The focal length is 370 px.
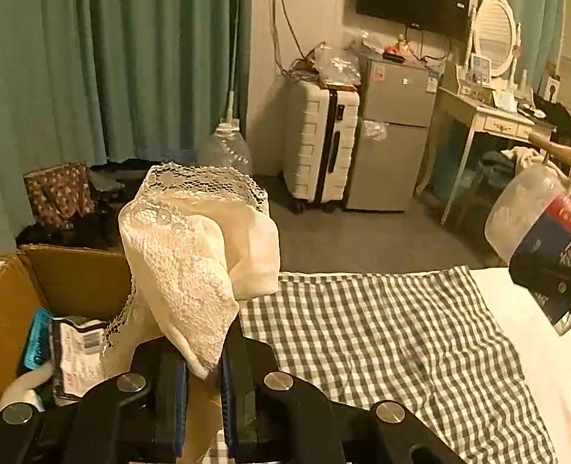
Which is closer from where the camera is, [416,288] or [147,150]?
[416,288]

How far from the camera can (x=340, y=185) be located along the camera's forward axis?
71.10 inches

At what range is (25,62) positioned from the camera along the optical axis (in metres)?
1.083

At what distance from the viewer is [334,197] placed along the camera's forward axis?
1.843 meters

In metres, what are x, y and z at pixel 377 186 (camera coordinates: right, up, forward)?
(0.480, 0.226, 1.842)

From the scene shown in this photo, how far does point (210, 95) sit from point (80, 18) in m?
0.836

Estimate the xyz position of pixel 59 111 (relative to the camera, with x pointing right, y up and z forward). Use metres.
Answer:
(-1.064, 0.589, 1.458)

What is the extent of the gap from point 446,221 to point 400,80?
2.792ft

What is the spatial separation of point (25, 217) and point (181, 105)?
1045mm

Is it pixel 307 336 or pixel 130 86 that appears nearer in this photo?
pixel 307 336

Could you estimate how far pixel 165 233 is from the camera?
0.082 m

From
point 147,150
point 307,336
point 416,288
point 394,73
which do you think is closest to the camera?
point 307,336

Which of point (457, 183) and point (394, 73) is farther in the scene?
point (457, 183)

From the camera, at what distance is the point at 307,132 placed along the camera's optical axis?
1.612m

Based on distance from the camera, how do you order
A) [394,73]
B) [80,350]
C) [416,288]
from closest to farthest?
[80,350]
[416,288]
[394,73]

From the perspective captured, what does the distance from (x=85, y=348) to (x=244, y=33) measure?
1.753 m

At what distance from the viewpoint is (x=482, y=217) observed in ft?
6.721

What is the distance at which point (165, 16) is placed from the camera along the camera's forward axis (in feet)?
5.186

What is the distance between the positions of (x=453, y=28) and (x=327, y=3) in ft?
2.491

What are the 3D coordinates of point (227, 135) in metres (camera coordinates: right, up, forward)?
(-0.234, 0.404, 1.492)

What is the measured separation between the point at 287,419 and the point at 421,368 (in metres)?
0.457

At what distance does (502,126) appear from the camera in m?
1.661

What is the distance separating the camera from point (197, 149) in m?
1.985
